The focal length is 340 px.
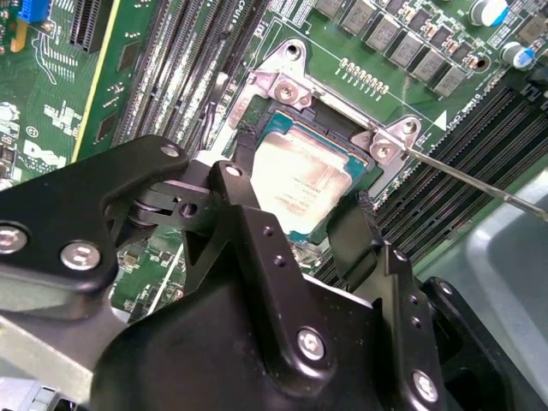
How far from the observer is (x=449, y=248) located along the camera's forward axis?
6.80 inches

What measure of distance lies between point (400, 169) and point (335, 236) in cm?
4.1

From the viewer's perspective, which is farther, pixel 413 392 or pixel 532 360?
pixel 532 360

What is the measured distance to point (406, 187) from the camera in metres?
0.15

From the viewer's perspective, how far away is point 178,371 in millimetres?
54

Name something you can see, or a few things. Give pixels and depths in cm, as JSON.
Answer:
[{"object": "cpu", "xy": [304, 183], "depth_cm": 14.8}]

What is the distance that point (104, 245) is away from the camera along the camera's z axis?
65 mm

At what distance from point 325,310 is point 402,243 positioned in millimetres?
104

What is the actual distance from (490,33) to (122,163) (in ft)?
0.42

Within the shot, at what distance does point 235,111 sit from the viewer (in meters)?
0.14

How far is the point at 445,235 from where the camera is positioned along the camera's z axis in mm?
167

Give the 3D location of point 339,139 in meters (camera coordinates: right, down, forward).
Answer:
(0.028, -0.027, 0.140)

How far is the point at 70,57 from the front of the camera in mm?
131

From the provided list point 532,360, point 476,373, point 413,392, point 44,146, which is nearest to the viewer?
point 413,392

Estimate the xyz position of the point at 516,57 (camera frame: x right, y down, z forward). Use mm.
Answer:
(84, -50, 115)

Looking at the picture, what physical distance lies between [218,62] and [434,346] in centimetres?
11.5

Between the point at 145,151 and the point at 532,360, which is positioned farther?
the point at 532,360

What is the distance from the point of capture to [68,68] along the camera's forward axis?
13.3 centimetres
